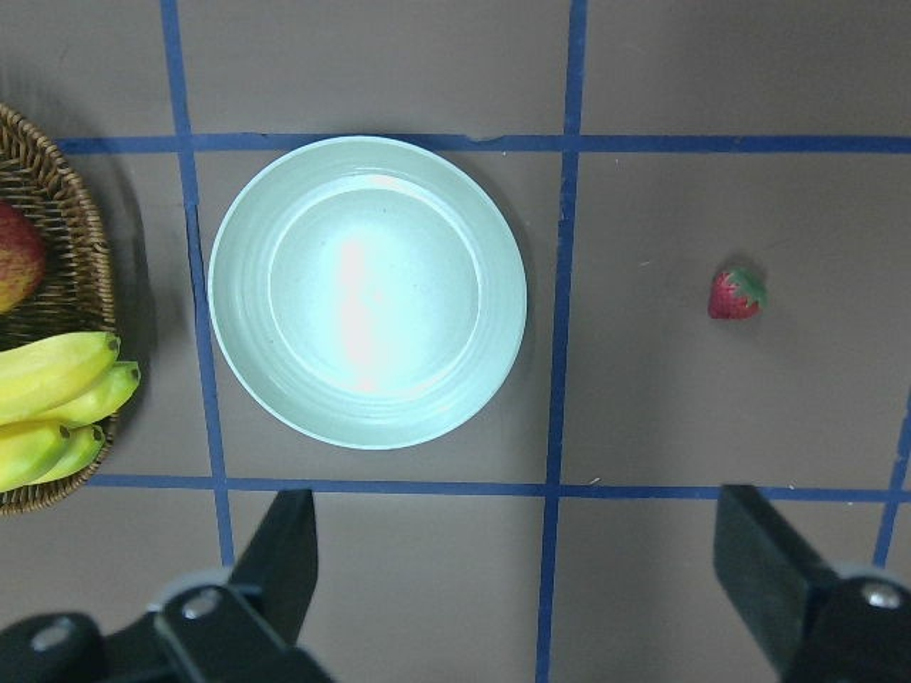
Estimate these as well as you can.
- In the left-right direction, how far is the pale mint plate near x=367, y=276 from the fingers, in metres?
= left 0.081
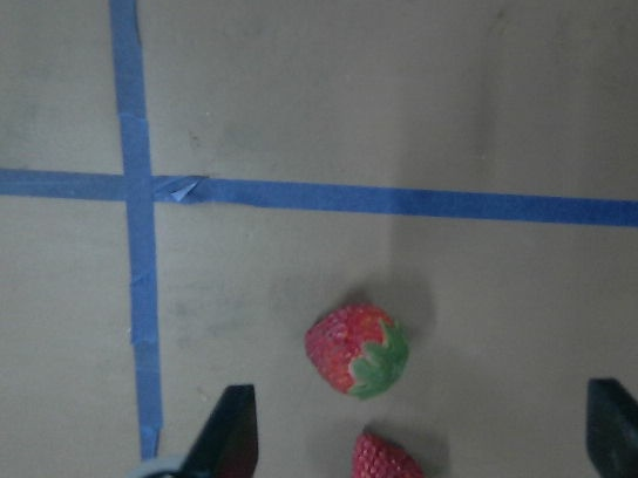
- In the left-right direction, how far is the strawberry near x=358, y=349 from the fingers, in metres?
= left 0.019
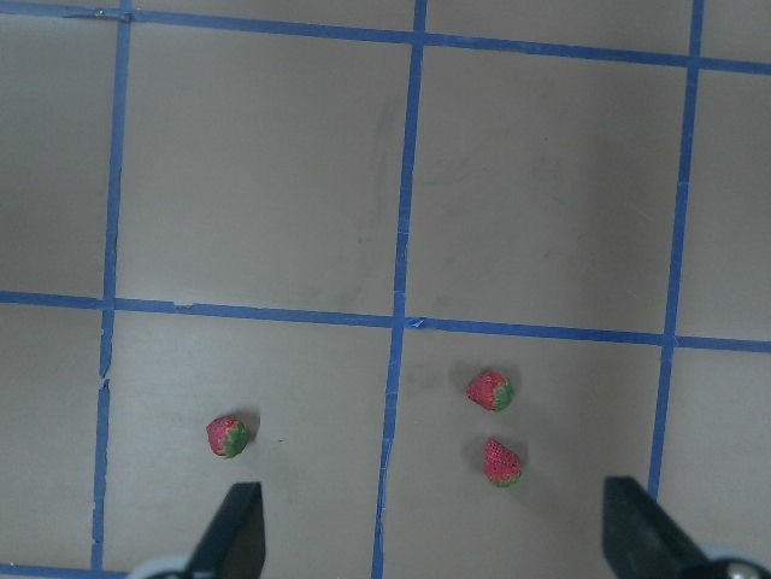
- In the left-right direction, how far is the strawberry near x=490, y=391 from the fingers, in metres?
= right 0.070
